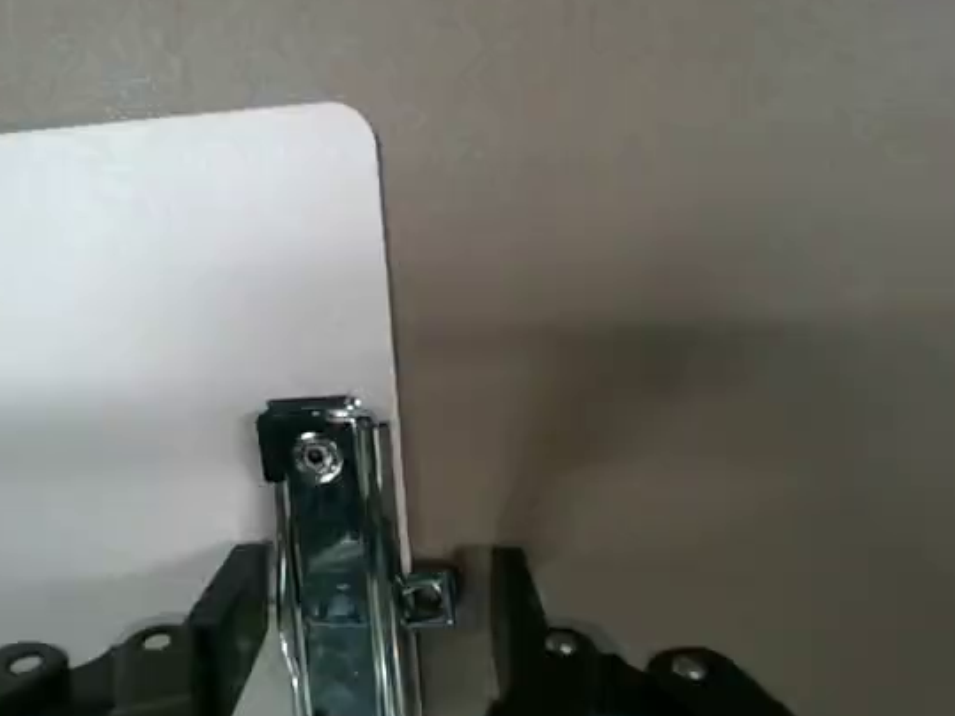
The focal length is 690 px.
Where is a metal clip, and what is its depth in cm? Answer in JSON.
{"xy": [346, 594], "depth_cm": 14.8}
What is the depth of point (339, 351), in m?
0.153
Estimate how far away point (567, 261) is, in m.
0.148
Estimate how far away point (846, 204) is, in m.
0.143
